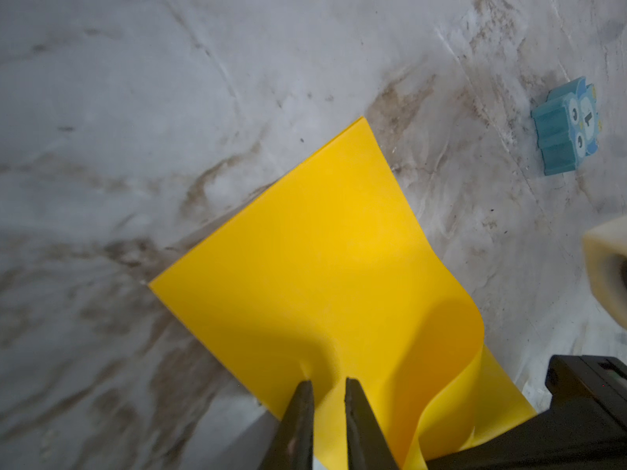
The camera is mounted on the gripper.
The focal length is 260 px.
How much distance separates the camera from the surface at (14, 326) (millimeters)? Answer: It's about 64 mm away.
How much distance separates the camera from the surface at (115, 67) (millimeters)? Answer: It's about 76 mm away.
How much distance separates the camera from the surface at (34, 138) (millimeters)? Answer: It's about 68 mm away.
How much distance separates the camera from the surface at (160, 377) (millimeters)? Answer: It's about 76 mm away.
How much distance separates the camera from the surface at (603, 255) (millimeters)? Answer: It's about 79 mm away.
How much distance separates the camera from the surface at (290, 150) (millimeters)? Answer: It's about 97 mm away.
